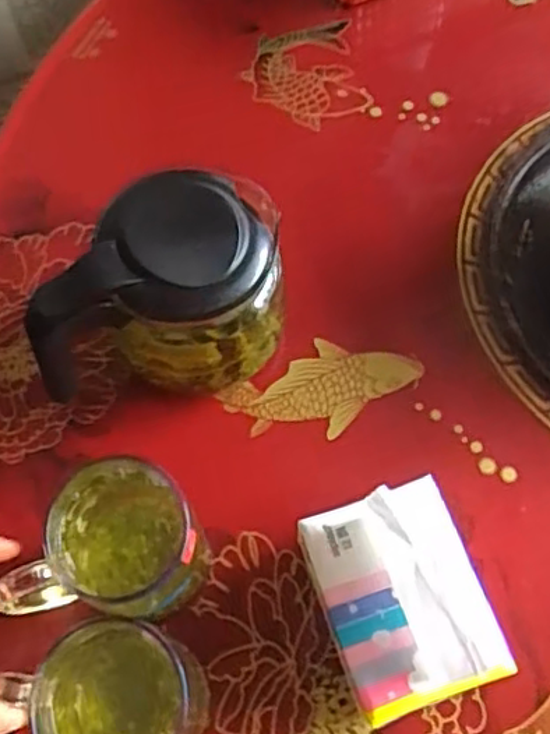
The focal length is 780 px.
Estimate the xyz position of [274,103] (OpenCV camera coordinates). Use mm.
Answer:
(-1, -245, 710)

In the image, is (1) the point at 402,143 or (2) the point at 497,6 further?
(2) the point at 497,6

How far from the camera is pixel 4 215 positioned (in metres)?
0.657

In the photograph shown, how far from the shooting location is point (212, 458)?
57.2 centimetres

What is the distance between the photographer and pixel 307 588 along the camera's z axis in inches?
20.95

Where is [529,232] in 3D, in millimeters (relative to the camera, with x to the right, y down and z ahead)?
(223, -119, 689)

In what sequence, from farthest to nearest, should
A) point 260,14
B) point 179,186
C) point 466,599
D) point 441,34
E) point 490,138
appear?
1. point 441,34
2. point 260,14
3. point 490,138
4. point 179,186
5. point 466,599

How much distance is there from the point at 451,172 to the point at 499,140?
2.14 inches

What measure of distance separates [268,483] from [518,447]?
7.18 inches

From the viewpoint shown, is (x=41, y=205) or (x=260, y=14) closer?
(x=41, y=205)

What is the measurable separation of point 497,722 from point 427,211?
1.259ft

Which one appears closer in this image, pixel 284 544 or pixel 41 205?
pixel 284 544

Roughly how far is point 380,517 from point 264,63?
1.538 ft

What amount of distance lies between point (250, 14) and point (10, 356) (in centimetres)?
41.6

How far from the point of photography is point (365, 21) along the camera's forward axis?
30.86 inches

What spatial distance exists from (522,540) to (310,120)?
403 millimetres

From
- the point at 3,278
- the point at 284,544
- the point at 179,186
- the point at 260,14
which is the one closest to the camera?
the point at 179,186

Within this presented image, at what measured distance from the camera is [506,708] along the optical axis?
50.8cm

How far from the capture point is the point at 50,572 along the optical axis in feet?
1.436

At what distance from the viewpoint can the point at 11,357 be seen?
1.959 ft

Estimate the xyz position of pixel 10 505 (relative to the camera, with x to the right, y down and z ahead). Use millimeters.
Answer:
(-191, 100, 559)

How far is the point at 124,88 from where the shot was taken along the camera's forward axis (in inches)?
28.64

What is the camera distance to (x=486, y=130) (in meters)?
0.684
